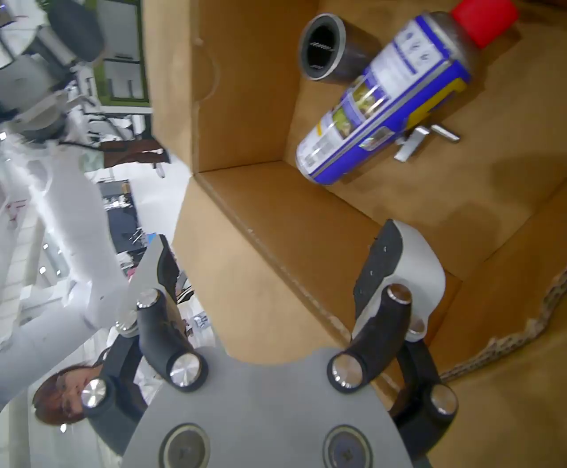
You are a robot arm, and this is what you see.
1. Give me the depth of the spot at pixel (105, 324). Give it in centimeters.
39.2 centimeters
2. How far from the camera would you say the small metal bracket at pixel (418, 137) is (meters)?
0.180 meters
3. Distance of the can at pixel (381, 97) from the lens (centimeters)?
16.0 centimeters
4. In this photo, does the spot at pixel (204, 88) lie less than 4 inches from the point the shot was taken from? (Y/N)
N
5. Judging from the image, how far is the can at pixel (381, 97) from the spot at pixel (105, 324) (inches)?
21.8 inches
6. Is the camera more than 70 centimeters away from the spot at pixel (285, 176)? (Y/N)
N
